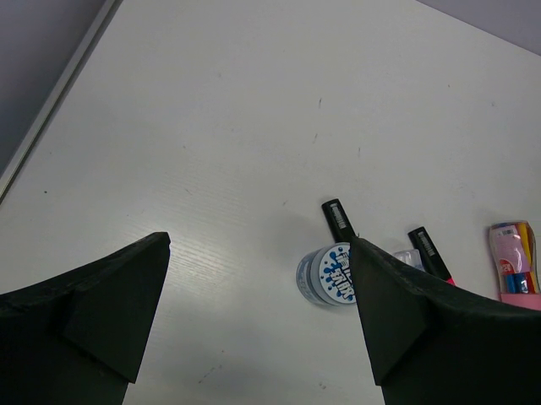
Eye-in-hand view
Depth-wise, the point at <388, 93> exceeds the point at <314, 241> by 8.3 centimeters.
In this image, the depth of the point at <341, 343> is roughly 38.0 centimeters.
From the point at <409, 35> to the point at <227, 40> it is 29.4 centimeters.
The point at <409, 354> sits 8.3 centimeters from the camera.
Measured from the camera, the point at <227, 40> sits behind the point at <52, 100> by 6.2 centimeters.
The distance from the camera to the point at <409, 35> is 52.6 centimeters.
